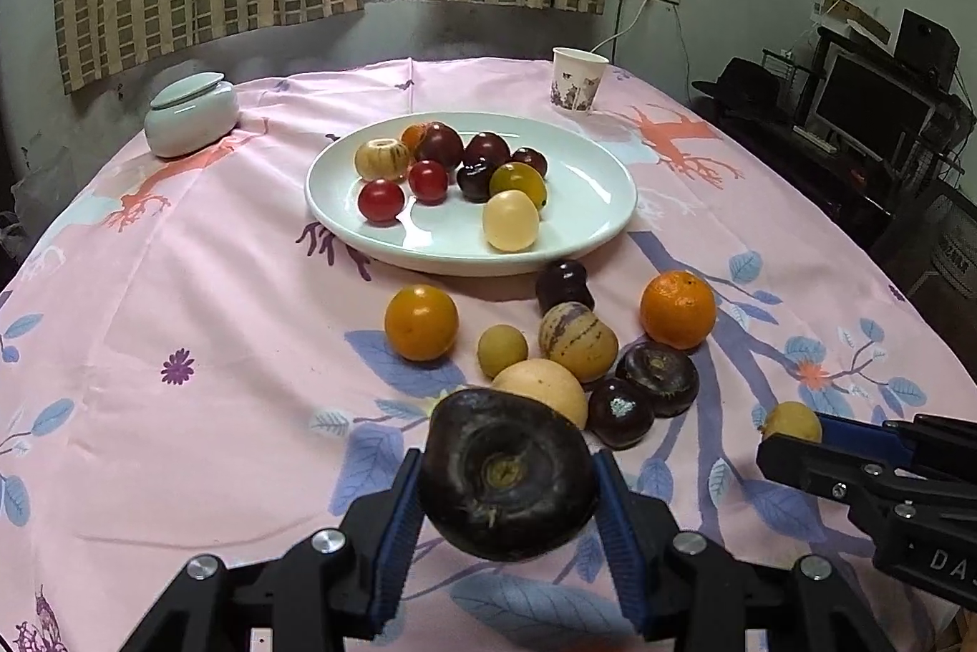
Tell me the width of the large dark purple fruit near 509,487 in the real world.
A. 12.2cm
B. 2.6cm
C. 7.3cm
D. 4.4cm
D

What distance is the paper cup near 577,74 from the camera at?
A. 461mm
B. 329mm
A

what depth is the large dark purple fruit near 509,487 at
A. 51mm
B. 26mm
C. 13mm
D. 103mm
D

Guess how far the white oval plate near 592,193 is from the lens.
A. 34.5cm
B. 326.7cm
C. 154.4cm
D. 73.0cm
A

